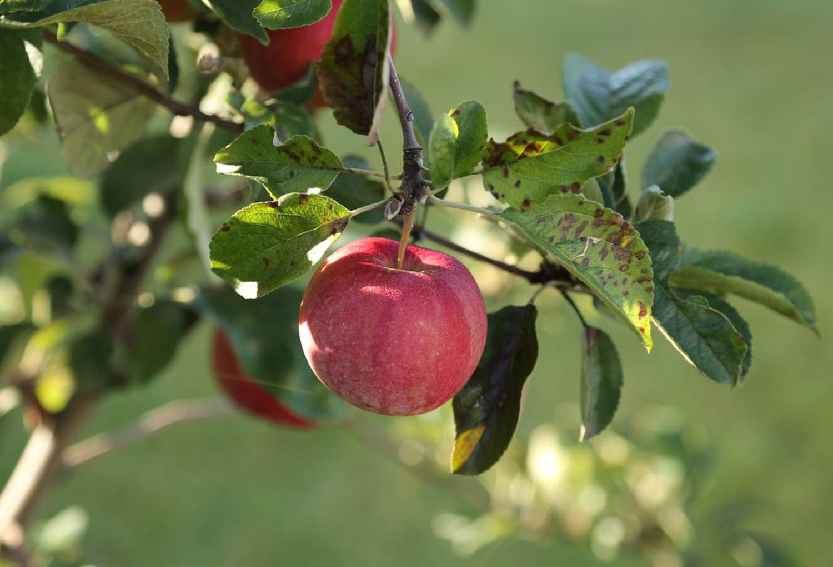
Operator: camera to the apple stem distance pls
Use a full sentence.
Robot: From the lens, the apple stem is about 0.541 meters away.
Operator: camera to the green leaf at column 495, row 391 distance pls
Use a full sentence.
Robot: From the lens, the green leaf at column 495, row 391 is about 0.585 meters away.
Operator: camera to the red apple at column 392, row 326 distance pls
Use a full sentence.
Robot: From the lens, the red apple at column 392, row 326 is about 0.518 meters away.
Operator: camera to the leaf with brown spots at column 594, row 253 distance pls
Use a full sentence.
Robot: From the lens, the leaf with brown spots at column 594, row 253 is about 0.521 meters away.
Operator: So how long's the green leaf at column 495, row 391? Use a full sentence.
Robot: Based on the photo, the length of the green leaf at column 495, row 391 is estimated at 0.072 meters.
Operator: How far is the apple stem at column 405, row 238 away from the green leaf at column 495, row 391? Use a full sentence.
Robot: The distance from the apple stem at column 405, row 238 to the green leaf at column 495, row 391 is 0.084 meters.
